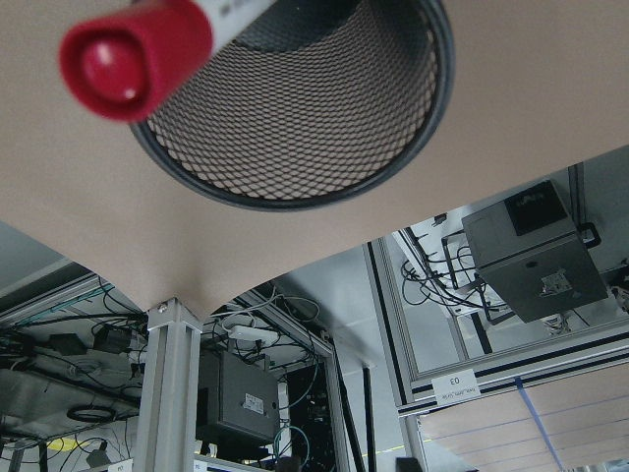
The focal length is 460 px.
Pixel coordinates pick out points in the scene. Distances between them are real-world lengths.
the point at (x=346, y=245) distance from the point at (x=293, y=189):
192 millimetres
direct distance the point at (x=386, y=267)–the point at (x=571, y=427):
617 millimetres
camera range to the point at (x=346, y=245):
361 millimetres
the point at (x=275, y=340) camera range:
2205 millimetres
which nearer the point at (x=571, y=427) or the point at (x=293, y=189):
the point at (x=293, y=189)
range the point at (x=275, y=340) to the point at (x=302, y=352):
263 millimetres
